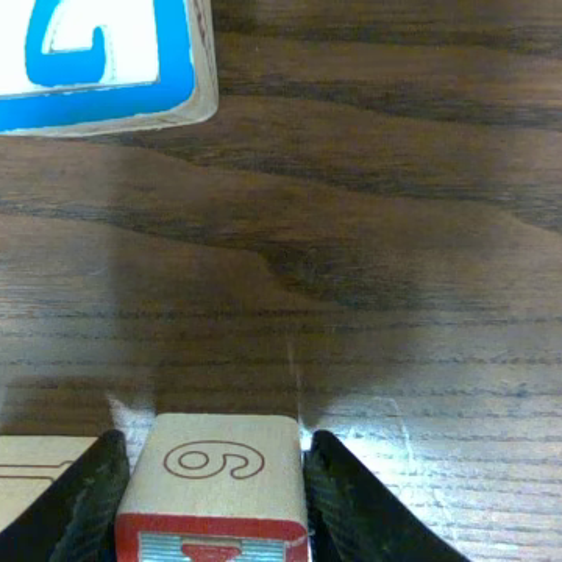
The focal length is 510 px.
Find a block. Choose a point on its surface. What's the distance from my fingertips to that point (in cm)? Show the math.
Where the fingertips would meet: pixel (205, 461), depth ≈ 9.5 cm
Block: pixel (213, 505), depth ≈ 7.7 cm
Ahead = object depth - fingertip depth = 7.7 - 9.5 = -1.8 cm
Right of the fingertips ≈ 0.1 cm
Down from the fingertips ≈ 0.0 cm
Straight-line distance = √(ahead² + right² + down²) = √((-1.8)² + 0.1² + 0.0²) = 1.8 cm
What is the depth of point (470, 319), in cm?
9.4
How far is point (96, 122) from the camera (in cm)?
6.4
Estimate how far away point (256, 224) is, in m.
0.094
